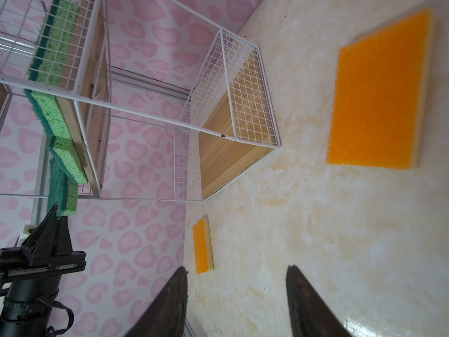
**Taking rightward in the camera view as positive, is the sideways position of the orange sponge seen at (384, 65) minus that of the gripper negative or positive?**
positive

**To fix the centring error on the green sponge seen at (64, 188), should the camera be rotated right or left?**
left

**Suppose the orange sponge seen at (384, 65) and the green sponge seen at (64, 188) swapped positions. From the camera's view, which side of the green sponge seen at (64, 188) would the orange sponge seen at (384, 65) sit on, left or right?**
left

